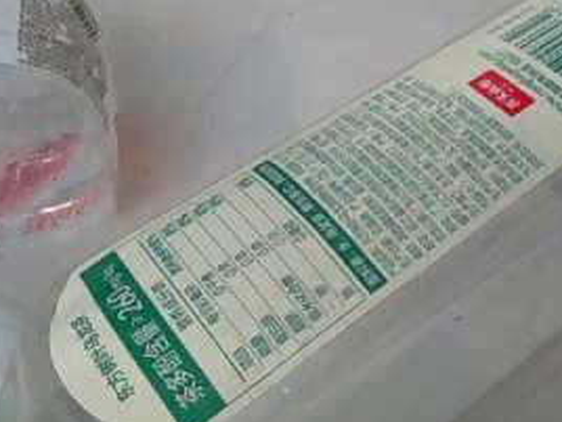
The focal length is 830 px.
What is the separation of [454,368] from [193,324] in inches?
2.17

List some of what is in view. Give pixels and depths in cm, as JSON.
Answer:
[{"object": "green-labelled bottle", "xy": [403, 269], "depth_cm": 13.0}]

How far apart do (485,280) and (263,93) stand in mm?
140

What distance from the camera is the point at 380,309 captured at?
0.129 meters

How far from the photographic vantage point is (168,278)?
0.452 ft

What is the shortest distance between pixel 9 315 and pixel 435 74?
0.096m

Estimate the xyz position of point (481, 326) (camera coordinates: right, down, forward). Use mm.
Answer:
(38, 22, 152)

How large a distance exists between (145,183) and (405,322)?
13.0 cm

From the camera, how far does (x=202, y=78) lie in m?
0.277

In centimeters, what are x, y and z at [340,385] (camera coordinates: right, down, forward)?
(1.0, 2.8, 13.4)

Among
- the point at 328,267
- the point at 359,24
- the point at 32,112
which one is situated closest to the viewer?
the point at 328,267

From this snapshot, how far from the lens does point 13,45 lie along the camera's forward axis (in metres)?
0.201

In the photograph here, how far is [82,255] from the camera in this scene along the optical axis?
0.210 m

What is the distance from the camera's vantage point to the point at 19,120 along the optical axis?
0.651ft

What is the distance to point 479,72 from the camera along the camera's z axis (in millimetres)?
153

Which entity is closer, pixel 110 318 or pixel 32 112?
pixel 110 318

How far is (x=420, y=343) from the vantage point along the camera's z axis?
14.2cm

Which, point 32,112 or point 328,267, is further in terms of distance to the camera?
point 32,112
